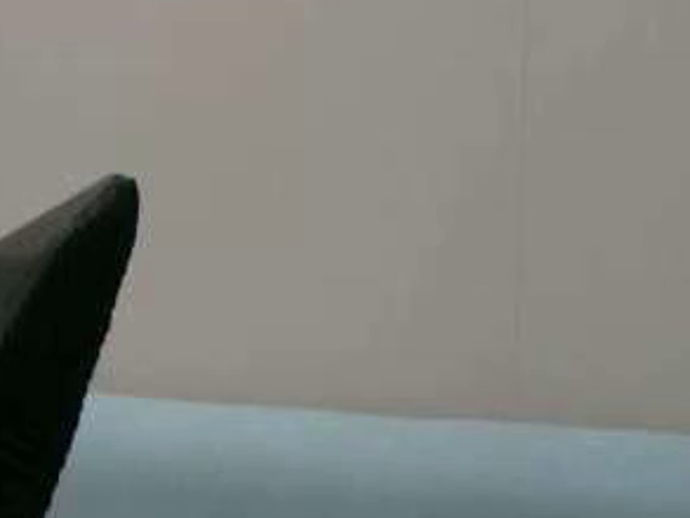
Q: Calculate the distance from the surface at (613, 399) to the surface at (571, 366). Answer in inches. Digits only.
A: 2.1
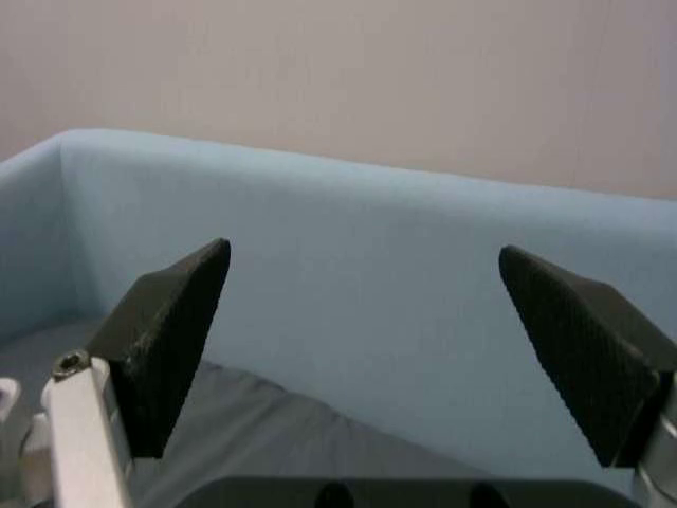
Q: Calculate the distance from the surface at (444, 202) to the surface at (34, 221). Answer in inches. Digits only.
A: 36.7
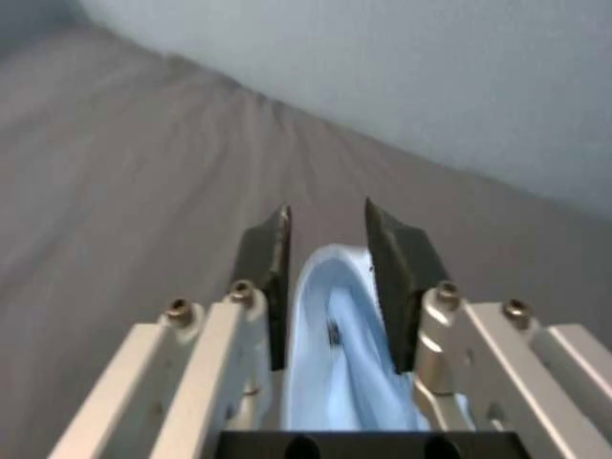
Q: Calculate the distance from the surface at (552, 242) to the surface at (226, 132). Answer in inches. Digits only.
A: 20.9
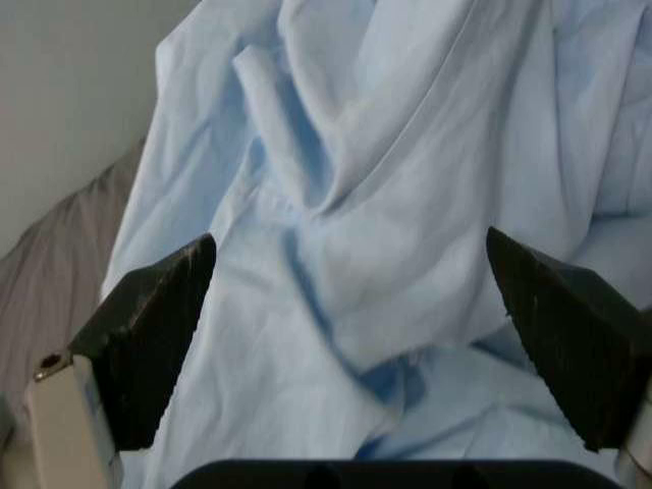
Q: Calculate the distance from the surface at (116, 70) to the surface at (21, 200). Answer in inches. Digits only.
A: 15.8
